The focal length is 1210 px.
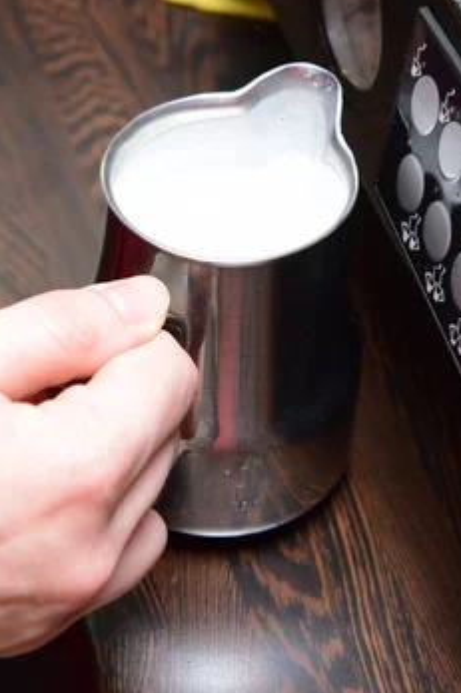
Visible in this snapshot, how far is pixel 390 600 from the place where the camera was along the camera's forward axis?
0.56 metres

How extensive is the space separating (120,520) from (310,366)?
0.11 metres

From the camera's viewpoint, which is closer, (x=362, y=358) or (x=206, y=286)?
(x=206, y=286)

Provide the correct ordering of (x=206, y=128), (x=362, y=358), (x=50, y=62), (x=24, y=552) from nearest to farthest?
(x=24, y=552), (x=206, y=128), (x=362, y=358), (x=50, y=62)

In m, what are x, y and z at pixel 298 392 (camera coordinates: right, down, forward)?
(0.03, 0.02, 0.51)

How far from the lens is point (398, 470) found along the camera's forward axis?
2.00 feet

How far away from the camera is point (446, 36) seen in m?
0.47

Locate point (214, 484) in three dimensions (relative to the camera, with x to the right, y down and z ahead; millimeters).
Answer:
(-7, 59, 528)

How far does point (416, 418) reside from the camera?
0.63 m

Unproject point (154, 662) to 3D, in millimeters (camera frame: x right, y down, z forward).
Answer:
(-33, 137, 534)

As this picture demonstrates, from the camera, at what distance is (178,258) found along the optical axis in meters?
0.45

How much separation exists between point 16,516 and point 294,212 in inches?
6.6

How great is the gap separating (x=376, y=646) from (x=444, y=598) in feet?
0.13

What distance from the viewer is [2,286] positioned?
657 millimetres

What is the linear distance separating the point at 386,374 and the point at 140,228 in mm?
219

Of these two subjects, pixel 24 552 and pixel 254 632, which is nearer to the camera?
pixel 24 552

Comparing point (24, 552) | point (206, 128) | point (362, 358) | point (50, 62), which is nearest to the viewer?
point (24, 552)

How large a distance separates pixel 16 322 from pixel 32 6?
1.42 ft

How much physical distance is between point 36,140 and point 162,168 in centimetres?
25

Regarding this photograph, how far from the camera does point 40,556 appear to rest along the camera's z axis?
43cm

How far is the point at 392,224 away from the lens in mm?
527

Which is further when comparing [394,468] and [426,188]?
[394,468]

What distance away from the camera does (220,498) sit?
537 mm
